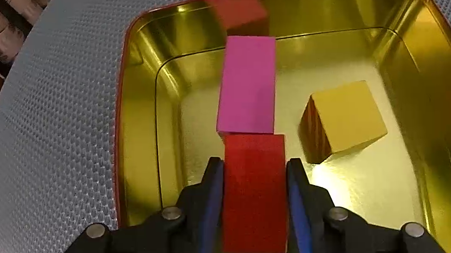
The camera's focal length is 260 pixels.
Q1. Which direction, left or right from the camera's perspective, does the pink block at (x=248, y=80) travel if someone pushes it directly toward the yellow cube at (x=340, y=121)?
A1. Right

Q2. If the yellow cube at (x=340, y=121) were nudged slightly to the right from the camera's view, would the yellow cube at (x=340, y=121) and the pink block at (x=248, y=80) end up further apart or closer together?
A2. Further apart

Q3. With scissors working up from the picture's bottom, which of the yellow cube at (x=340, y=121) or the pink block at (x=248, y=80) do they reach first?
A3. The yellow cube

